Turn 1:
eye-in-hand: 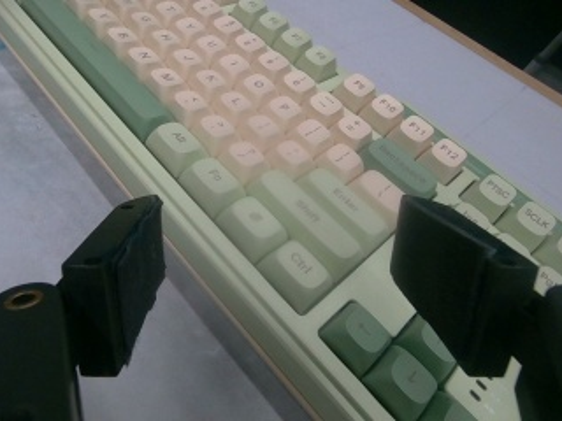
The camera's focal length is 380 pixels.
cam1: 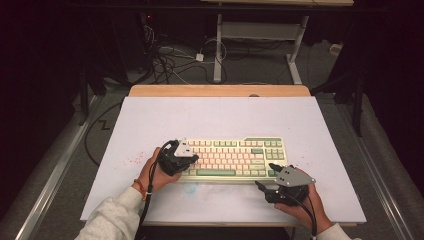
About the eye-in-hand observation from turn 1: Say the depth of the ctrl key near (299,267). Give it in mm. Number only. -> 131
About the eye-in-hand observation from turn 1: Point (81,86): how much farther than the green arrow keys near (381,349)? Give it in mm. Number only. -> 39
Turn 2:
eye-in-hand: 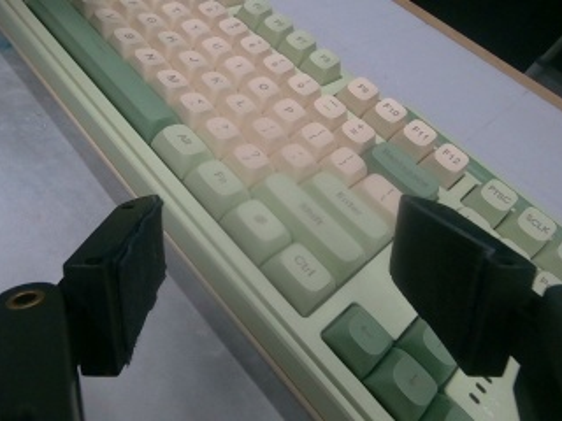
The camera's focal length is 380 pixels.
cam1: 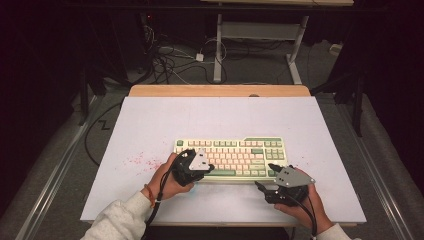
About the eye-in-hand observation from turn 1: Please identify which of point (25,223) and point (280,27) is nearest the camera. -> point (25,223)
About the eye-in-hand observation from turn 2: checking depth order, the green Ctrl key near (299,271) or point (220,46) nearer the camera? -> green Ctrl key near (299,271)
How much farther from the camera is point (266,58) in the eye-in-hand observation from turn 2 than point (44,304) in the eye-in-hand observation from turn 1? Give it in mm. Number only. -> 141
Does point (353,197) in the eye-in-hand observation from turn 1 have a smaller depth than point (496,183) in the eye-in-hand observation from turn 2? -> Yes
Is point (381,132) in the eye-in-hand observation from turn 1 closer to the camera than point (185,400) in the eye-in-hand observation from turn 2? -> No
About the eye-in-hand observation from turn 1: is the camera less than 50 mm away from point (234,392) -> No
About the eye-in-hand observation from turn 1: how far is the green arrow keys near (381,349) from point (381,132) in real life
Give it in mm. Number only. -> 111
